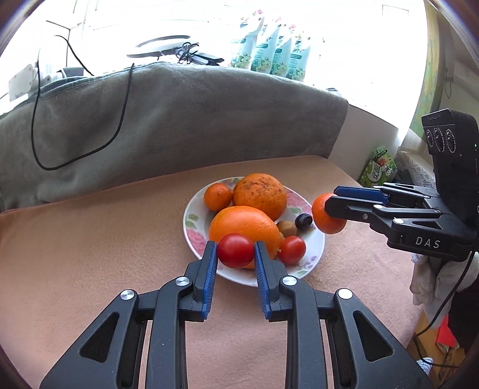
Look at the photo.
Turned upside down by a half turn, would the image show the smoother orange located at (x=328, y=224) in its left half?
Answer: Yes
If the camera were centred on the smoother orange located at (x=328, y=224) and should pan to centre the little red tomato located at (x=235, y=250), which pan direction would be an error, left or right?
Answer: Right
